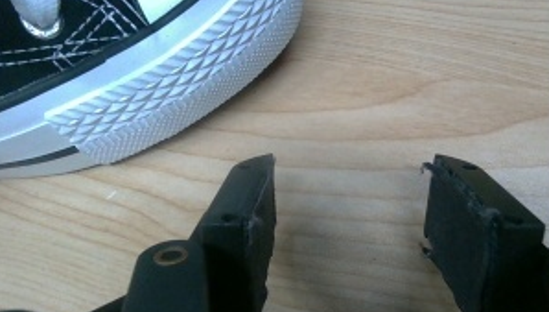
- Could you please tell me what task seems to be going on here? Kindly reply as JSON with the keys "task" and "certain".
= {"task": "possibly reaching for a shoe on a wooden surface", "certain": false}
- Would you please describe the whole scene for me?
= Part of a black shoe with a white, textured rubber sole is at the upper left, resting on a light wood-grain surface. Two dark gripper fingers reach in from the bottom of the view, with a gap between them. The rest of the surface in view looks mostly clear.
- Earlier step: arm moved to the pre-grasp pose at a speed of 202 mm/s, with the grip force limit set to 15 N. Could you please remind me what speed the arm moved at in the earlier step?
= The arm moved at 202 mm/s in the earlier step.
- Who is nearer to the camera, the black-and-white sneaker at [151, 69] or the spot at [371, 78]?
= black-and-white sneaker at [151, 69]
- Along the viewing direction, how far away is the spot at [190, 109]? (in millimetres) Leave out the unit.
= 127
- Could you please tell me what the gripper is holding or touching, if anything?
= The gripper doesn't appear to be holding anything, as the space between its fingers is empty.
